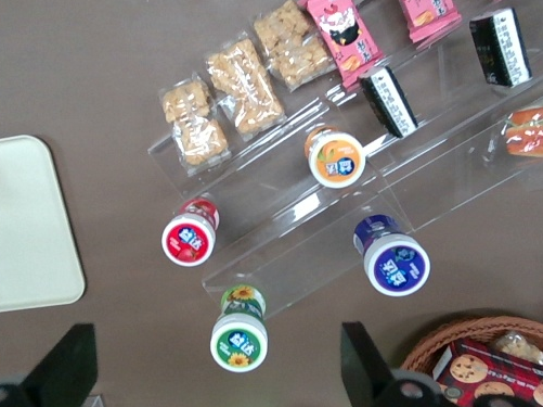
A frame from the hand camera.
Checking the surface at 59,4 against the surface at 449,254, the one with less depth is the surface at 59,4.
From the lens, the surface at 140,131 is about fifty-eight centimetres away.
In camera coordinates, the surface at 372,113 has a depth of fifty-six centimetres.
